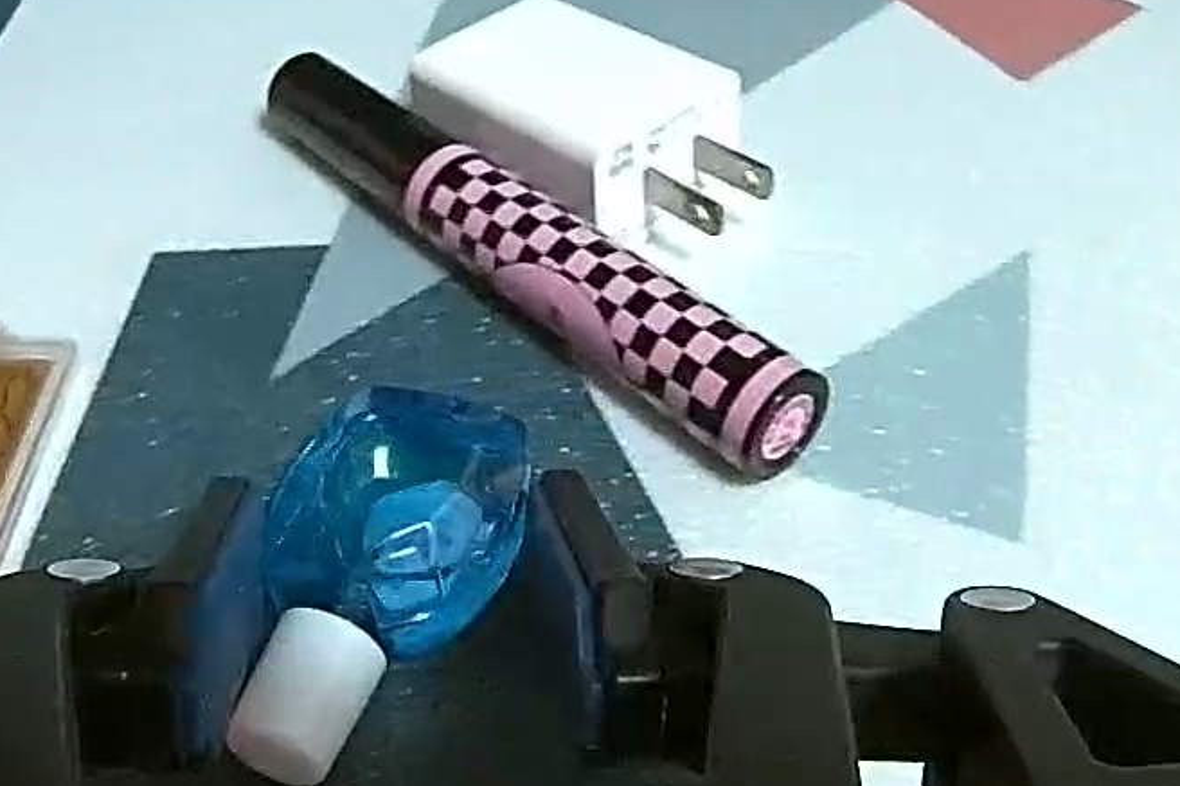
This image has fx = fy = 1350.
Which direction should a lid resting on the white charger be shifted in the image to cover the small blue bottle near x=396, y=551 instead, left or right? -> Left.
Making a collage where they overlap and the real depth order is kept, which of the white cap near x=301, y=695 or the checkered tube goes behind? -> The checkered tube.
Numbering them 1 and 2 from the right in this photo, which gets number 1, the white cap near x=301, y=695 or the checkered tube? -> The checkered tube.
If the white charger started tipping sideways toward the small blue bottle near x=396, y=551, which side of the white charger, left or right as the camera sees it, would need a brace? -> Left.
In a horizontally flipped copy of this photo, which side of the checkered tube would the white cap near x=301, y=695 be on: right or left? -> Right.
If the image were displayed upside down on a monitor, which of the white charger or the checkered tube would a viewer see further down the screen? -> The white charger.
